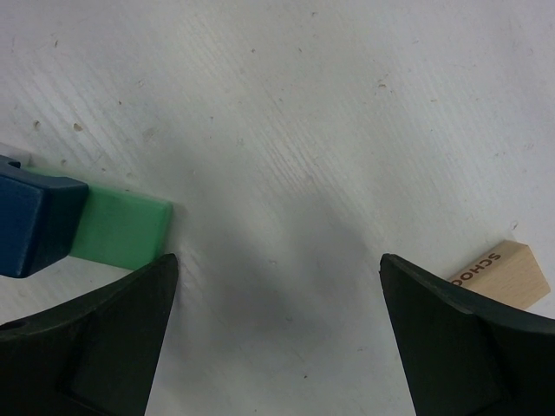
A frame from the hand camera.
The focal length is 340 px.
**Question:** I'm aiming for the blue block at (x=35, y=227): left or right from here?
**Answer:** Left

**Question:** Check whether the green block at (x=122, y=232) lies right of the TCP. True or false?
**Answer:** False

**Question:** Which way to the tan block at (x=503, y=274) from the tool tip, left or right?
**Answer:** Right

